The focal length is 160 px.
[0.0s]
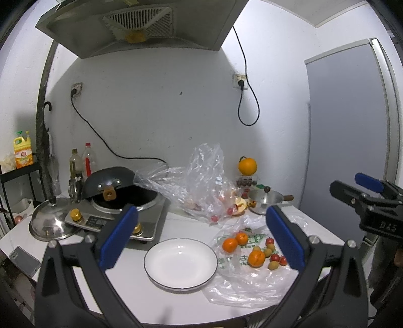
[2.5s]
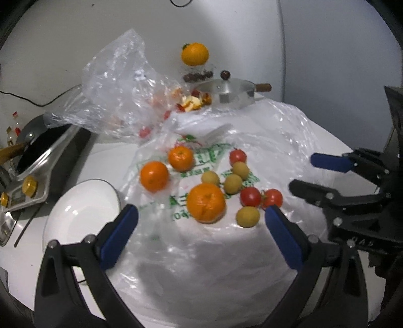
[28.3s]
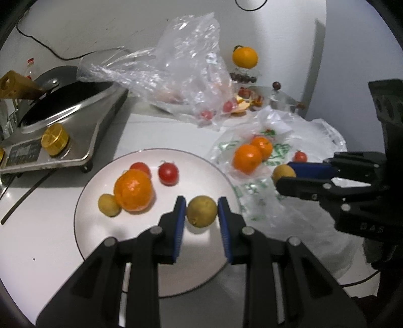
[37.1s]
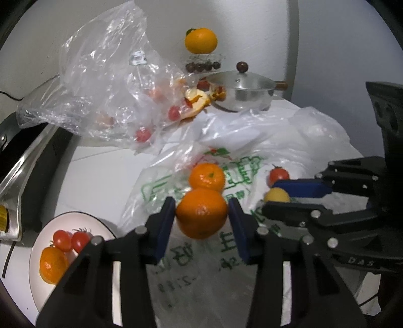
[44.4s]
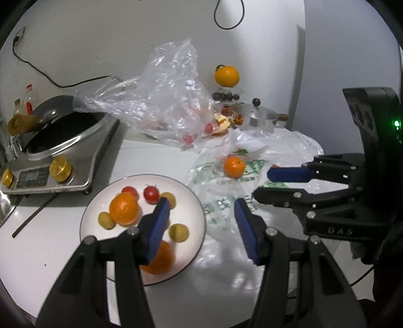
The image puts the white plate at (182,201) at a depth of 22.4 centimeters.
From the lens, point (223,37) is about 51.3 centimeters away.
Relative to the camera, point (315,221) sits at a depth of 7.6 centimeters.
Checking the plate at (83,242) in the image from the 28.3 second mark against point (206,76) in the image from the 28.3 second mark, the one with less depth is the plate at (83,242) in the image from the 28.3 second mark.
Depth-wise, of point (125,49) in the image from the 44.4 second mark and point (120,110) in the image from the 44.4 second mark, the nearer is point (120,110) in the image from the 44.4 second mark.
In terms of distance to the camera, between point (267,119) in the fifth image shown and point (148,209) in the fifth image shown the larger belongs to point (267,119) in the fifth image shown.
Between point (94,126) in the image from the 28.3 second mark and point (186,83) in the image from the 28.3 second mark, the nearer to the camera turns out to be point (94,126) in the image from the 28.3 second mark.
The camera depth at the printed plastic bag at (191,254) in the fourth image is 13.1 centimeters.
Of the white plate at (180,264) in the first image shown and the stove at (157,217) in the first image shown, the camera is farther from the stove.
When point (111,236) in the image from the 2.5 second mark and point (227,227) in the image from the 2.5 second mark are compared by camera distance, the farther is point (227,227) in the image from the 2.5 second mark.
